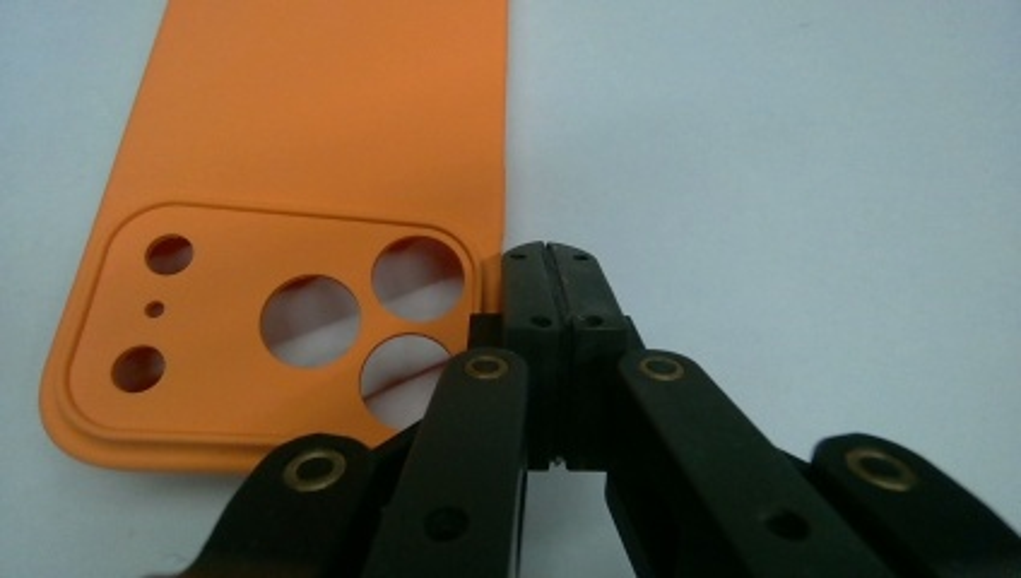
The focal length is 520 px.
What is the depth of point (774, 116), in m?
0.147
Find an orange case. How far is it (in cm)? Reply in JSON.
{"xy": [309, 152], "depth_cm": 9.8}
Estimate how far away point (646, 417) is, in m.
0.064
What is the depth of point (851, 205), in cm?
14.1
